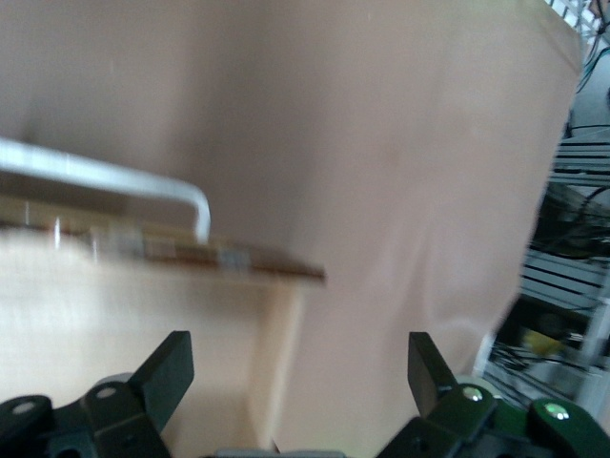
(1) Looking from the camera, how much further away is the spot at [500, 96] than the drawer at [133, 333] in inches?
Solution: 7
(2) What depth does the camera see the spot at [258, 369] at in inches?
Solution: 18
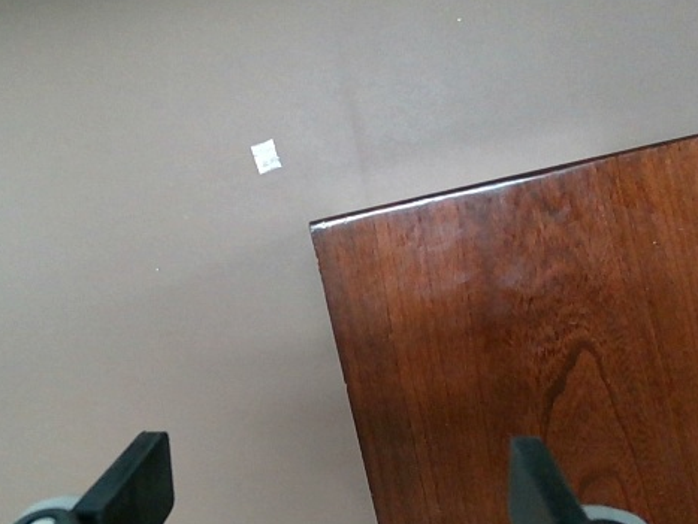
(3) What depth does the camera see the box lid at [550, 362] at in inches?
Solution: 15
